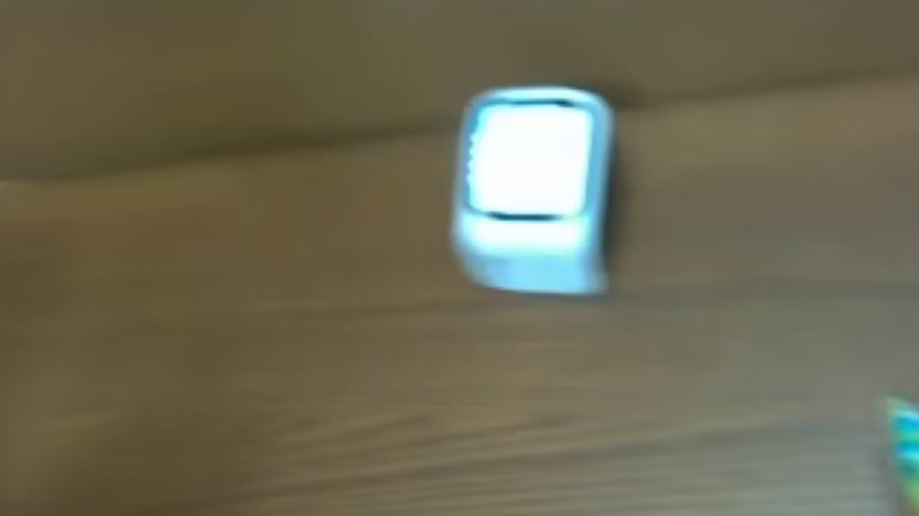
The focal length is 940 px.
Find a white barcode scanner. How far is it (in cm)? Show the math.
Position in the image: (534, 129)
Edge pixels: (527, 290), (535, 87)
Span in pixels = sqrt((535 - 527)**2 + (290 - 87)**2) = 203 px
Physical span ~ 14.1 cm
Depth = focal length * physical span / span in pixels = 940 * 14.1 / 203 = 65.3 cm
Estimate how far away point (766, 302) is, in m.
0.614
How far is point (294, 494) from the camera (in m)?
0.693
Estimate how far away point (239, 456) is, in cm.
72.8
